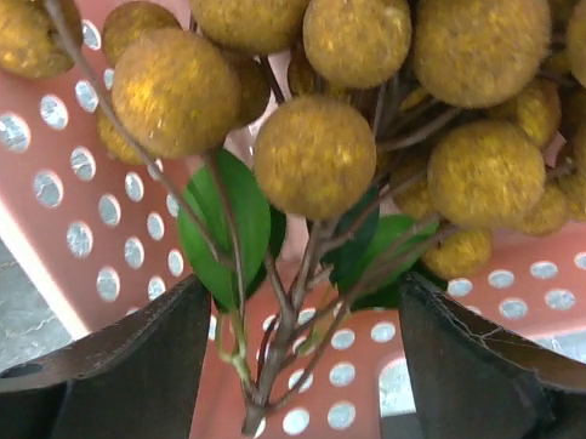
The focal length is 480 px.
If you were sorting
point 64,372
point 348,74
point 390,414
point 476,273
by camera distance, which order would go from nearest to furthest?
point 64,372 → point 348,74 → point 390,414 → point 476,273

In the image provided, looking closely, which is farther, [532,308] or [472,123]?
[532,308]

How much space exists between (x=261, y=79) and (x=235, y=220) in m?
0.035

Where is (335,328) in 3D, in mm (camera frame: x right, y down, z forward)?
(14, 35, 152)

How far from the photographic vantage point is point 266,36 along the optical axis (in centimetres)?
9.4

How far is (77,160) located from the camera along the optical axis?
4.93 inches

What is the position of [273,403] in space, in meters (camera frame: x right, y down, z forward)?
(-0.006, 0.059, 0.152)

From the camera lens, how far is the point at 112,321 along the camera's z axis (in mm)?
126

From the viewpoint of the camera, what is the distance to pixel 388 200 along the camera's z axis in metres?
0.145

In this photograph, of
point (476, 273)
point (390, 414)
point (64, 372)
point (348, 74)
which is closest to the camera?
point (64, 372)

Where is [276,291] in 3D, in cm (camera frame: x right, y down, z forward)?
(-0.5, 2.1, 13.6)

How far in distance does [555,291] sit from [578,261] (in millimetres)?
17

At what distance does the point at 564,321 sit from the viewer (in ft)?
0.464

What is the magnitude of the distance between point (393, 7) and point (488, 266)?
114mm

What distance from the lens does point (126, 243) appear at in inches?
5.43

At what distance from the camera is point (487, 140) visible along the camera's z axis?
10.6 cm

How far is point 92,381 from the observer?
0.070 m

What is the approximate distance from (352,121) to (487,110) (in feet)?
0.130

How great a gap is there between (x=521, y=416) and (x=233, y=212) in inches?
3.13

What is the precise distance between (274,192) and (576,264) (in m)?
0.118

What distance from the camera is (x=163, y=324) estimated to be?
101 millimetres

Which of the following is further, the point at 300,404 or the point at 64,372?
the point at 300,404

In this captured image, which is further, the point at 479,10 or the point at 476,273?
the point at 476,273
